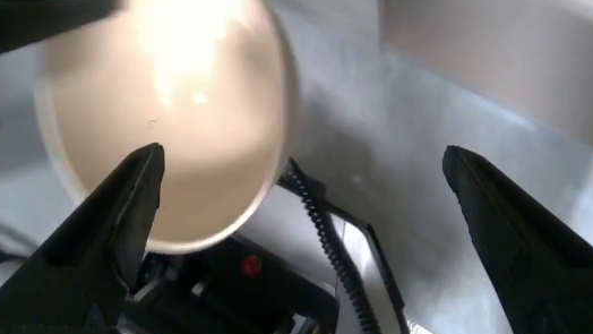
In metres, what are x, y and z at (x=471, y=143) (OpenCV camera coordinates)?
(0.305, -0.041, 0.664)

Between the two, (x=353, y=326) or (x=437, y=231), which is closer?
(x=353, y=326)

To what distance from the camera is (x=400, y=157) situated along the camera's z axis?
2.333 feet

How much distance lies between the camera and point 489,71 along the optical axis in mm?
540

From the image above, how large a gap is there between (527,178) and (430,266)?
0.743 feet

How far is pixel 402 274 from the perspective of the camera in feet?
2.378

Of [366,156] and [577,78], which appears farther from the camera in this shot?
[366,156]

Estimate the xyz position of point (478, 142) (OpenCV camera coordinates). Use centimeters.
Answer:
(31.7, -4.3, 66.4)

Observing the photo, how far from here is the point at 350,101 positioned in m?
0.733

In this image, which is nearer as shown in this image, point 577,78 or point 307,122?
point 577,78

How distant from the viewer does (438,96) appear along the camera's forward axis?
670 mm

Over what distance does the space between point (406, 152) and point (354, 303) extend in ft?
1.058

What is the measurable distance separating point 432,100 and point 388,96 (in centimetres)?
7.8

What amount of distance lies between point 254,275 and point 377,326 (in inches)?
9.01

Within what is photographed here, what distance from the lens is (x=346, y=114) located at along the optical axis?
0.736 m

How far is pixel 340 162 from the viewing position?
749 mm

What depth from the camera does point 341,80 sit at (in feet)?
2.404
